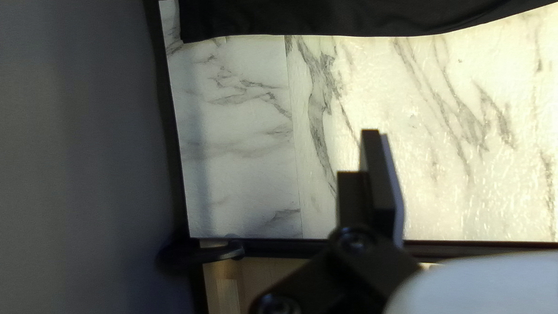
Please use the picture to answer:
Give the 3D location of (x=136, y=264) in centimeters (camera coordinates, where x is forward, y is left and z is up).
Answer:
(60.8, 17.2, -13.0)

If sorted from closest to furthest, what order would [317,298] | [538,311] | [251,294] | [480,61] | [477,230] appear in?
[538,311], [317,298], [480,61], [477,230], [251,294]

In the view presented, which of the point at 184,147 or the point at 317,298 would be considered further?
the point at 184,147

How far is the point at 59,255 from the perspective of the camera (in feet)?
1.63

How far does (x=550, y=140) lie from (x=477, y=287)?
506 millimetres

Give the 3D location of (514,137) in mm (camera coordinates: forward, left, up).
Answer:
(512, -259, 21)

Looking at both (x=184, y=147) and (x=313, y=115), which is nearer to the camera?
(x=313, y=115)

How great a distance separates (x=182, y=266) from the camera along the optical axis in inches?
25.01

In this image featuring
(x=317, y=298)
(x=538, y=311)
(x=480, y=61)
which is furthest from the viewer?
(x=480, y=61)

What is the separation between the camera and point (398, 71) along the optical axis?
0.54 meters

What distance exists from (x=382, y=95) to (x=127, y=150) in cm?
30.6

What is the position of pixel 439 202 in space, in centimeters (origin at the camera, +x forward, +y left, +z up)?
(55.3, -18.8, -5.3)

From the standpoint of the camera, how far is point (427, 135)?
0.54 meters

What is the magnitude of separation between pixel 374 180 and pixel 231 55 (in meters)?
0.50

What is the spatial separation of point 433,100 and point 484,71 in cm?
6.2

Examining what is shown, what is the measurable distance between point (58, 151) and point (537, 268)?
494 millimetres

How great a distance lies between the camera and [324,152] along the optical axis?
1.912 feet

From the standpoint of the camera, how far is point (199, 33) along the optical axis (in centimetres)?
59.4

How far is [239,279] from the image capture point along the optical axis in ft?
2.19

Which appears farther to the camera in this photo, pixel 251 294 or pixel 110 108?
pixel 251 294

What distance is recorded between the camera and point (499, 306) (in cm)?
6.7

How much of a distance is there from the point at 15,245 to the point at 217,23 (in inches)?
12.46

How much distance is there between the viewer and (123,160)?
0.58 metres
